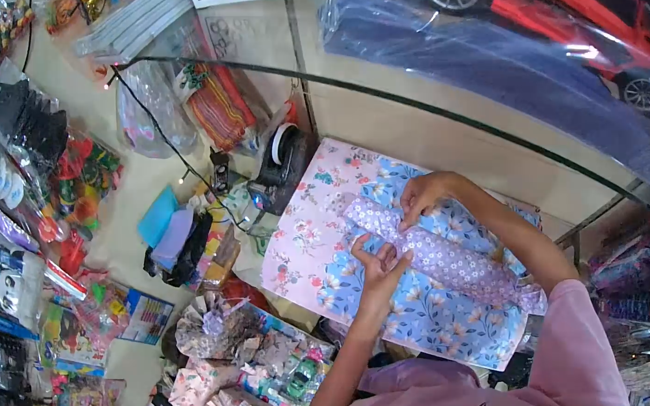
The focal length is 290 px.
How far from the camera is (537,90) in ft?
0.289

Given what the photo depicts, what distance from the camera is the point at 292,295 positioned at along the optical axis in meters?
0.516

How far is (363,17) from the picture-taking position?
10.7 cm

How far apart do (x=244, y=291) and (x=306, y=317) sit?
0.263 m

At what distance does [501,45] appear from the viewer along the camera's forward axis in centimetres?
8.9

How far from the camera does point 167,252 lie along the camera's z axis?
98.2cm

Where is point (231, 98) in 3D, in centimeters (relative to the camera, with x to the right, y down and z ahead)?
(-16.6, -17.8, 45.2)

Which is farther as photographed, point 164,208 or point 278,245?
point 164,208

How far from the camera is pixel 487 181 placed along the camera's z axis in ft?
1.643

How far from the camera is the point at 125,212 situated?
811 millimetres

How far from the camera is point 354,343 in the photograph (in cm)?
37.0

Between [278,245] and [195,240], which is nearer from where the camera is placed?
[278,245]

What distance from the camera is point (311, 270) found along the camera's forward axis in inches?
19.81

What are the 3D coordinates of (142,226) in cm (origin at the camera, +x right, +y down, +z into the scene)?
(-71.5, 9.3, 93.7)

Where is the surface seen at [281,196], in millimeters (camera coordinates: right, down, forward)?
(-82, -13, 537)

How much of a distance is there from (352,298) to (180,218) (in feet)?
2.795

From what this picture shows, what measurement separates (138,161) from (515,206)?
1047mm

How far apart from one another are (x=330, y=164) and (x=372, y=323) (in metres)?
0.334

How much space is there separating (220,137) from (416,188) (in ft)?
1.348

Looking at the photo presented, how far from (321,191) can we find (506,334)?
0.453 meters
